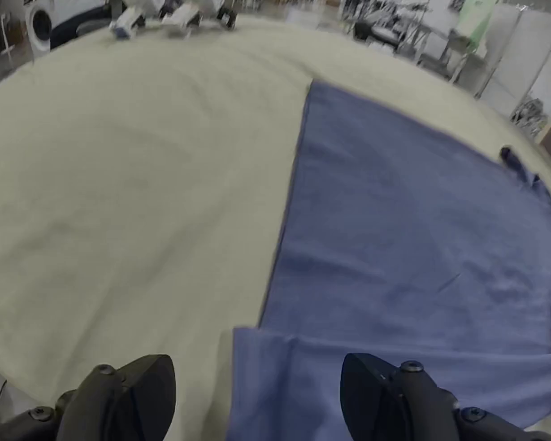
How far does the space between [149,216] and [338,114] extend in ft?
0.793

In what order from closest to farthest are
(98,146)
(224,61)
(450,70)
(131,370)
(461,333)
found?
1. (131,370)
2. (461,333)
3. (98,146)
4. (224,61)
5. (450,70)

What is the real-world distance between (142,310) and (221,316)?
0.044m

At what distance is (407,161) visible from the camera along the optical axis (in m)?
0.253

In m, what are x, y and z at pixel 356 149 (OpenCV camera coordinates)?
(0.082, -0.072, 0.243)

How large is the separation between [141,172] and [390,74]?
586 mm

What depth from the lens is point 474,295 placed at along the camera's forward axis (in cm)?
16.4

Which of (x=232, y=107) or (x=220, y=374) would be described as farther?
(x=232, y=107)

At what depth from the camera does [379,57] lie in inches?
24.70

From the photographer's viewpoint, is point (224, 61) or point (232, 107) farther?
point (224, 61)

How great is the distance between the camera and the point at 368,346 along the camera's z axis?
129mm

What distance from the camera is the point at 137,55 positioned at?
1.179 feet

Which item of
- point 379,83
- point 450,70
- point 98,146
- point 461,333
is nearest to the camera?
point 461,333

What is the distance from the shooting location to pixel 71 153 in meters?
0.183

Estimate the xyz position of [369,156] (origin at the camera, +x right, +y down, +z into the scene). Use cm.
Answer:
(9.3, -6.4, 24.0)

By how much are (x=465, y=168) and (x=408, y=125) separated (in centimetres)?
10.0

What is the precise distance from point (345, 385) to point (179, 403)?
8.0cm

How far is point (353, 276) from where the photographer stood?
0.154 metres

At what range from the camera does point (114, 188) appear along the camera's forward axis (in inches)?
6.49

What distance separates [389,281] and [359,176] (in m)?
0.099

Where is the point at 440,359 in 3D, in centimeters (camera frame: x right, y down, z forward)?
(11.3, 8.9, 13.0)

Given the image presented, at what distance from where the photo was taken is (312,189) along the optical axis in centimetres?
19.5

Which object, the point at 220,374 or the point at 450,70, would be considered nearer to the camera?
the point at 220,374
